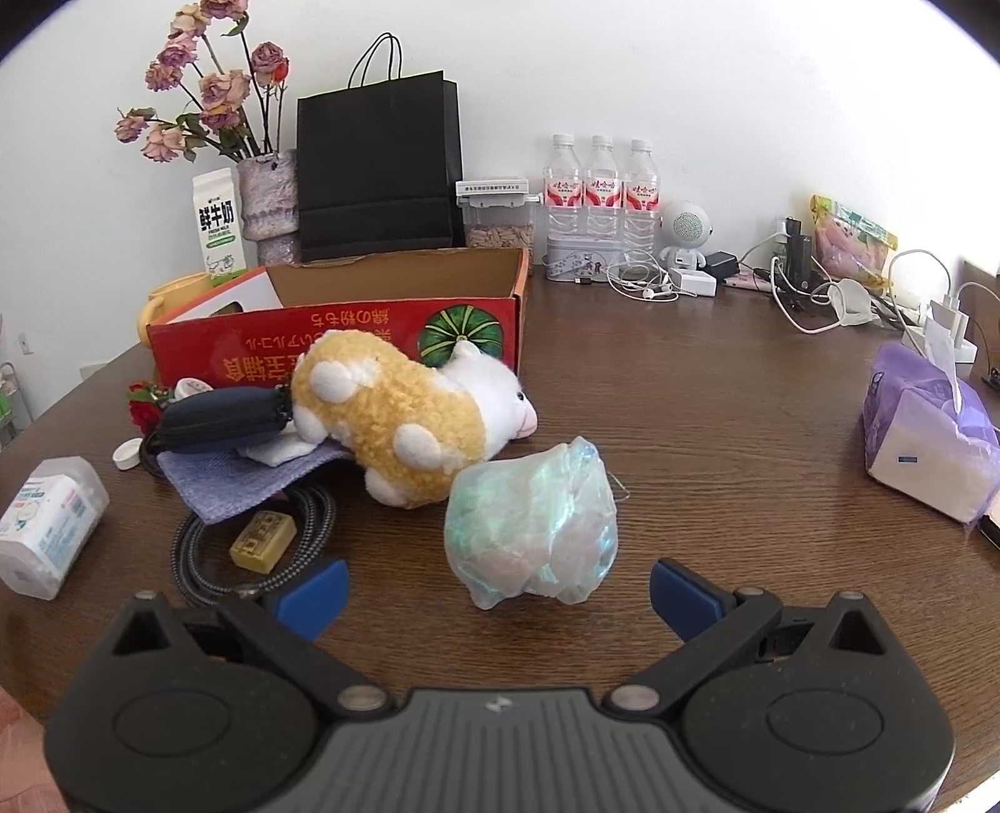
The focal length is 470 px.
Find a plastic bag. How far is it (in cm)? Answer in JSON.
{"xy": [529, 523], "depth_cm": 15.1}
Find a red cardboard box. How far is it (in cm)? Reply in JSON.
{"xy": [248, 331], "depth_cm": 31.0}
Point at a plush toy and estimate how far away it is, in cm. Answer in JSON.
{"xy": [411, 421], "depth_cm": 19.8}
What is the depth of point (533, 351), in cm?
40.6
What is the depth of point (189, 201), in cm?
71.0
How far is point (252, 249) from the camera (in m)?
0.703
